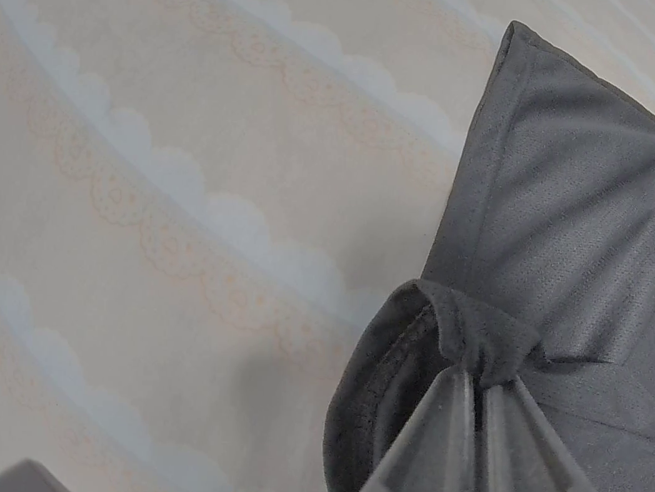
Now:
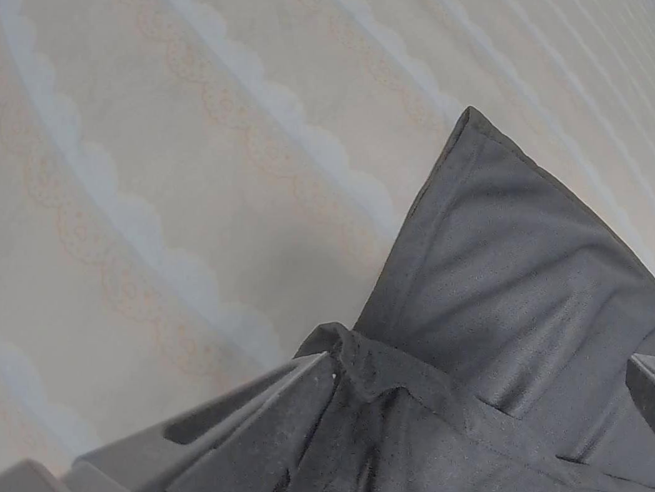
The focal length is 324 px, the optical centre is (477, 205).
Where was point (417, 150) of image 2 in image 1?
[466, 68]
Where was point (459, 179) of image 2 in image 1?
[517, 91]
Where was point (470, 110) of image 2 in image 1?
[515, 24]
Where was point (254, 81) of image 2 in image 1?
[283, 23]
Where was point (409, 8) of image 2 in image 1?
out of view
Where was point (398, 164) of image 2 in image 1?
[449, 83]
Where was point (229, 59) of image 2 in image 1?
[254, 8]
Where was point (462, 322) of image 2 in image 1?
[549, 241]
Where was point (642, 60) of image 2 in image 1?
out of view
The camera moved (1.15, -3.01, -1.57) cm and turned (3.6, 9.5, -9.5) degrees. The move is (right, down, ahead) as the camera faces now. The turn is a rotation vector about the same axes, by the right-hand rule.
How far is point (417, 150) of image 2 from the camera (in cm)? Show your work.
Match in image 1: (466, 68)
Lens distortion: small
Without the rotation = (466, 68) rotated by (-3.6, -9.5, 9.5) degrees = (434, 85)
Parallax in y = 85 − 150 = -65 px
Pixels from centre = 85 − 205 = -120 px
Depth = (focal length × move down − pixels from centre × move ahead) ÷ parallax = (324 × (-3.01) − (-120) × (-1.57)) ÷ (-65) = (-975.24 − 188.4) ÷ (-65) = -1163.64 ÷ (-65) = 17.9 cm
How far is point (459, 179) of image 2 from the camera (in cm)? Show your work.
Match in image 1: (517, 91)
Lens distortion: small
Without the rotation = (517, 91) rotated by (-3.6, -9.5, 9.5) degrees = (479, 118)
Parallax in y = 118 − 179 = -61 px
Pixels from centre = 118 − 205 = -87 px
Depth = (focal length × move down − pixels from centre × move ahead) ÷ parallax = (324 × (-3.01) − (-87) × (-1.57)) ÷ (-61) = (-975.24 − 136.59) ÷ (-61) = -1111.83 ÷ (-61) = 18.2 cm
